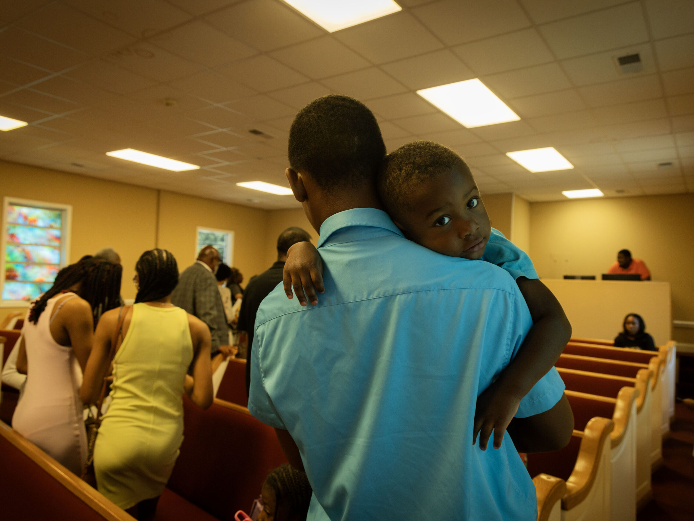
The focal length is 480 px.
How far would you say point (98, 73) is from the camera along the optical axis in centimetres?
425

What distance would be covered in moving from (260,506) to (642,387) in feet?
8.94

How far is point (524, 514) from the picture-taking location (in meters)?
0.71

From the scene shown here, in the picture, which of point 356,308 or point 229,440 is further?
point 229,440

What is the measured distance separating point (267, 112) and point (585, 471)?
14.9 feet

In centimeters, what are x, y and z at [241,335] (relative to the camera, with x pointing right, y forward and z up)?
(-98, 444, -70)

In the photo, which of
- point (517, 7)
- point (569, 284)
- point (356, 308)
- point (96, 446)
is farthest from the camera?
point (569, 284)

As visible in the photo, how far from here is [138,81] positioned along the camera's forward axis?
4418 mm

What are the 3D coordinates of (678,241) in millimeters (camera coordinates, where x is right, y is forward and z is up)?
(6495, 9296, 369)

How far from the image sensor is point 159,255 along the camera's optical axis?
2011mm

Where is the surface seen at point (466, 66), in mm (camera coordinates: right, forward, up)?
(983, 3914, 1592)

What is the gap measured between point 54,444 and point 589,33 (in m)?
3.99

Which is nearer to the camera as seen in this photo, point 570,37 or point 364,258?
point 364,258

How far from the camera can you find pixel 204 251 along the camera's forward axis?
179 inches

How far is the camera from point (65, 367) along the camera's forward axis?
2047 mm

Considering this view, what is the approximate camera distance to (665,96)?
4465mm

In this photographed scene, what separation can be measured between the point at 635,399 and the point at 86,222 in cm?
914

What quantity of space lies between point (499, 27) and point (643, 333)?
13.7 feet

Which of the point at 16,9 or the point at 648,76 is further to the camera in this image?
the point at 648,76

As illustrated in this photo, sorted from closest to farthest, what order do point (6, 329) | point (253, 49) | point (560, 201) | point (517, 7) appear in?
point (517, 7)
point (253, 49)
point (6, 329)
point (560, 201)

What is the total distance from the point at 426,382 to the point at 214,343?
397 centimetres

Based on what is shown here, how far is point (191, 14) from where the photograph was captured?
3.25 meters

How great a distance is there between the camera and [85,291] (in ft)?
7.68
